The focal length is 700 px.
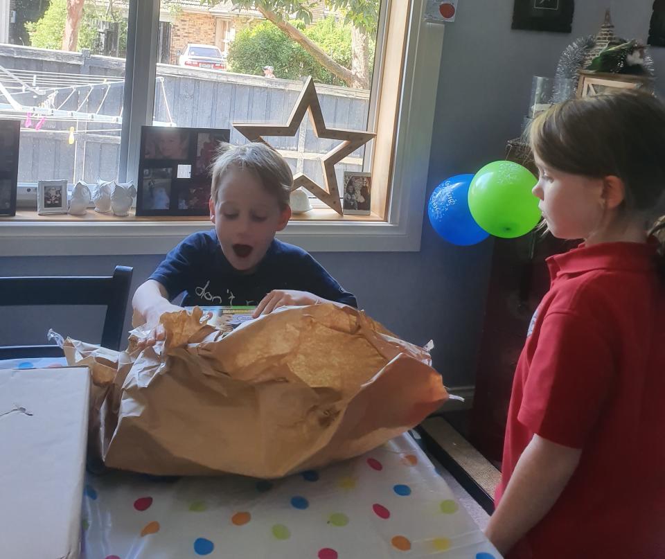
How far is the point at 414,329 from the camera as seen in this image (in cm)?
239

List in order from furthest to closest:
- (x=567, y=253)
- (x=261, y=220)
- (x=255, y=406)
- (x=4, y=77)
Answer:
(x=4, y=77) > (x=261, y=220) > (x=567, y=253) > (x=255, y=406)

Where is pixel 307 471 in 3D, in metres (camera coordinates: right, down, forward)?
(-0.03, 0.22, 0.81)

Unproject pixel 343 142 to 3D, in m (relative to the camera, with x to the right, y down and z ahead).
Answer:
(0.04, -0.44, 2.25)

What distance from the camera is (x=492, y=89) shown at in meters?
2.27

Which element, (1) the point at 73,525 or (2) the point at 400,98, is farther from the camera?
(2) the point at 400,98

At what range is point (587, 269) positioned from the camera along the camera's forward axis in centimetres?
85

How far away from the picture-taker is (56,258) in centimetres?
189

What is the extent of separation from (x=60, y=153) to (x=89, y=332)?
52 cm

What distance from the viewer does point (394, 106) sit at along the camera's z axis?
2.21 m

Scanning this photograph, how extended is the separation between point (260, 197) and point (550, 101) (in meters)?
1.20

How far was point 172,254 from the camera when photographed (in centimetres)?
148

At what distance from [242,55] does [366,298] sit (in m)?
0.86

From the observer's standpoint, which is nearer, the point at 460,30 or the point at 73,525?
the point at 73,525

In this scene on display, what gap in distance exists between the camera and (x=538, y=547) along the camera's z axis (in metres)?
0.89

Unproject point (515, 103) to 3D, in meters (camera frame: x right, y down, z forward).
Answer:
(0.61, -0.59, 2.32)

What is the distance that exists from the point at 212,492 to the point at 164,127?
1464 millimetres

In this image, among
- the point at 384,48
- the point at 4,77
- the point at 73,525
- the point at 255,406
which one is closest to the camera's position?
the point at 73,525

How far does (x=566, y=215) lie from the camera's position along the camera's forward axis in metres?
0.88

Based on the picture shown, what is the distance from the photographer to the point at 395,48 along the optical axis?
220 centimetres

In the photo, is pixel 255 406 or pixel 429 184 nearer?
pixel 255 406

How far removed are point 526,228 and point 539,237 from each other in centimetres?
24

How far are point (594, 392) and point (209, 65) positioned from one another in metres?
1.62
